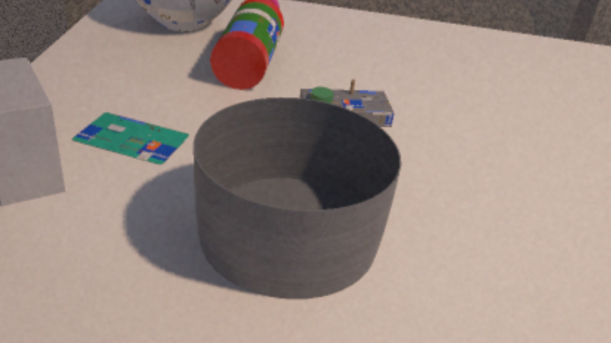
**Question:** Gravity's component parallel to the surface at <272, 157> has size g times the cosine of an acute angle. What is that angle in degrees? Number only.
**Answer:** 4

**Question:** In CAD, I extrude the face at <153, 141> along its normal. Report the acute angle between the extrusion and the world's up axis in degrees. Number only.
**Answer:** 0

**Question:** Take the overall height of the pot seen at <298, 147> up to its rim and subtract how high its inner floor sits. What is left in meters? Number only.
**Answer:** 0.072

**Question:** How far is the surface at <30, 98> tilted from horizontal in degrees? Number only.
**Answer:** 0

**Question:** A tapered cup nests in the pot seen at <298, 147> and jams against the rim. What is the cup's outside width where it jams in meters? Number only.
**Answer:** 0.137

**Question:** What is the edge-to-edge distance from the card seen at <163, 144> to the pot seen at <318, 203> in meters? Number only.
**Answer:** 0.066

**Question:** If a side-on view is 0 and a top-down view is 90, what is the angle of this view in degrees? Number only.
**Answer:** 34

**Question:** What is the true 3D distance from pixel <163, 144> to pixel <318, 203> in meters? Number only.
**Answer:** 0.152

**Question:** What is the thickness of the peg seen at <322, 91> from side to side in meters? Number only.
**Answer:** 0.022

